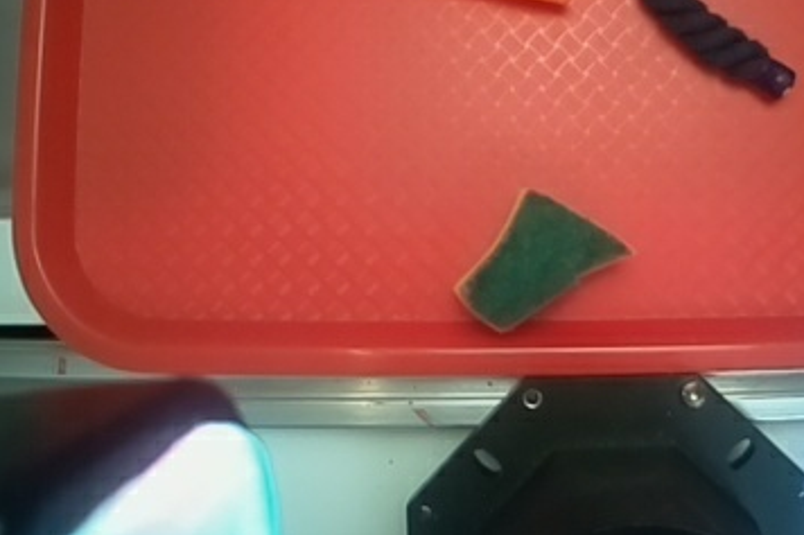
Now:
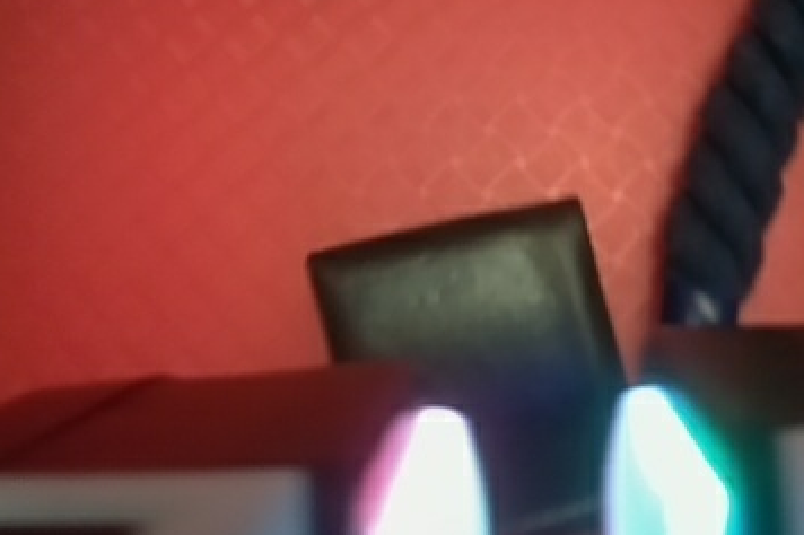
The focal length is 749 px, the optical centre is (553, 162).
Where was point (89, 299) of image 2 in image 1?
out of view
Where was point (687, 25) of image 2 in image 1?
out of view
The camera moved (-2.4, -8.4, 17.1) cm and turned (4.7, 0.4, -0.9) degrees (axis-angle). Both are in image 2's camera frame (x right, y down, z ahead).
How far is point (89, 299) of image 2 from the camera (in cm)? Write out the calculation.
In image 1: out of view, so can't triangulate
Depth by eye ≈ 12.9 cm
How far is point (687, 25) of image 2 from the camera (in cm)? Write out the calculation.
In image 1: out of view, so can't triangulate
Depth by eye ≈ 14.0 cm
